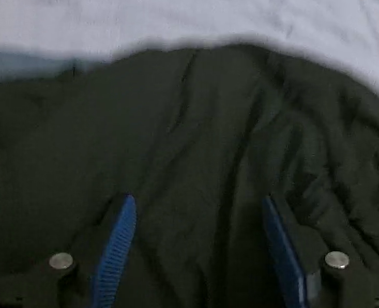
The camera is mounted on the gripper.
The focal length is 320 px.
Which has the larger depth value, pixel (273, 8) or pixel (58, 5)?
pixel (273, 8)
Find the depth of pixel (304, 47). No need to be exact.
0.43 m
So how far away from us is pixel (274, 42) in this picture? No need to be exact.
0.41 m
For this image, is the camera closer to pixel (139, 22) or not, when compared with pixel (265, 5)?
yes
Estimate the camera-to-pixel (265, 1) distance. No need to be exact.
0.46 m
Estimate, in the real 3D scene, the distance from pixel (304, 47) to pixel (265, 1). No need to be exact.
0.11 m
